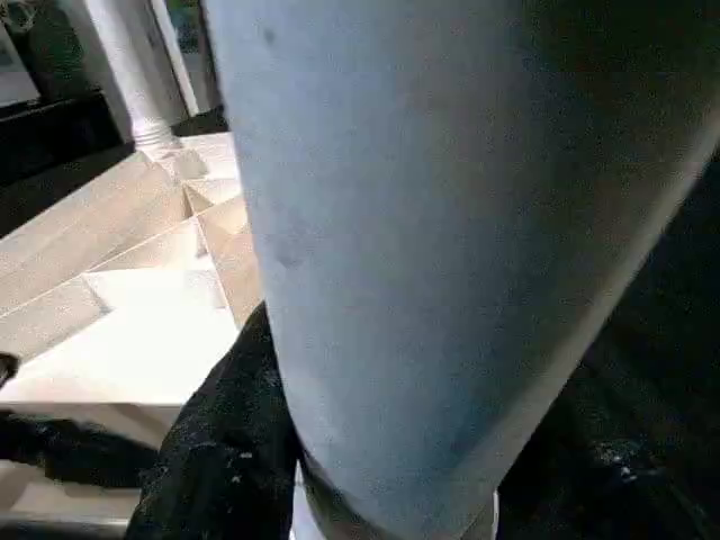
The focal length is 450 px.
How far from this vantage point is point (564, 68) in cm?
3.4

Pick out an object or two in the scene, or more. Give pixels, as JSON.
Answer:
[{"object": "leg", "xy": [450, 248]}]

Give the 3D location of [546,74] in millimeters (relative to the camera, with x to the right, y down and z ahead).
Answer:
(14, -16, 34)

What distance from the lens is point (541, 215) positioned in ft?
0.14

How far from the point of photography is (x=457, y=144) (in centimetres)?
3.8

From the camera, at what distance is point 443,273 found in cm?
4.6

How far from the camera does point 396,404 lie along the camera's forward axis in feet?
0.20

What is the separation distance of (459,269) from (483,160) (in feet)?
0.04

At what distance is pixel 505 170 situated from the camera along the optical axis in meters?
0.04

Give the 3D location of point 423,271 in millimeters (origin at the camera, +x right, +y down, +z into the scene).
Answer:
(7, 0, 46)

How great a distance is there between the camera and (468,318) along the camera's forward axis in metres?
0.05

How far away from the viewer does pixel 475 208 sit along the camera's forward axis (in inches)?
1.63
